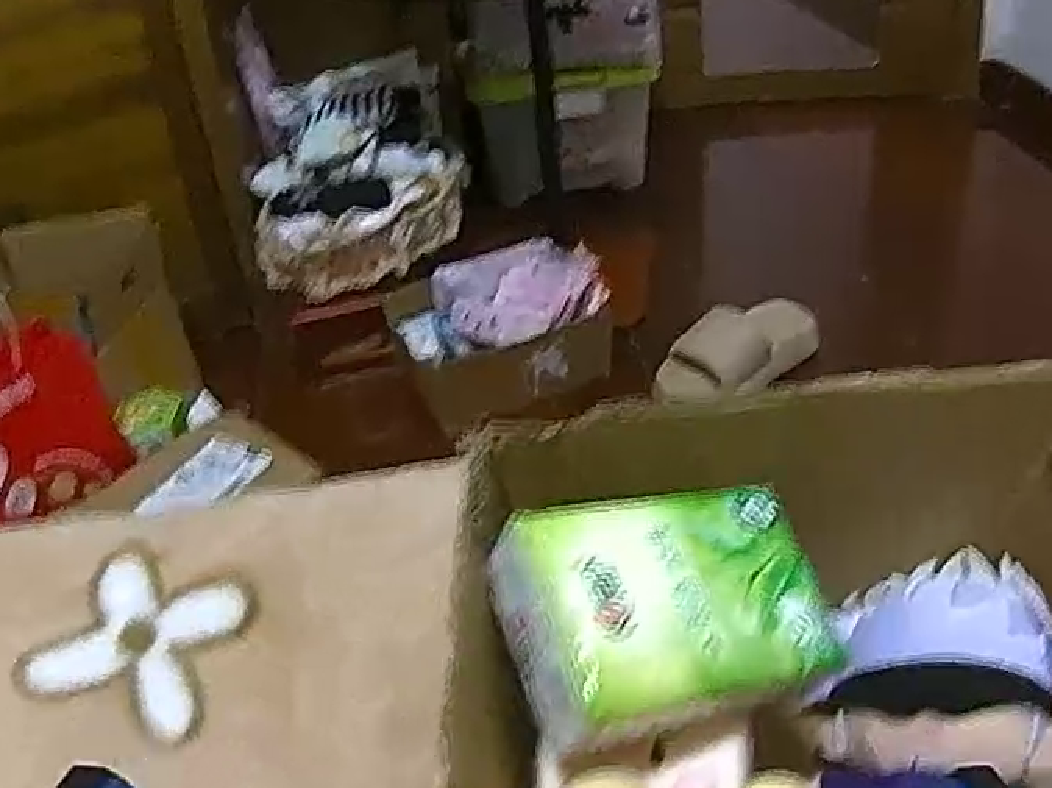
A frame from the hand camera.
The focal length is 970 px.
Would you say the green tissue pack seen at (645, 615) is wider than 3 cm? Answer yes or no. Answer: Yes.
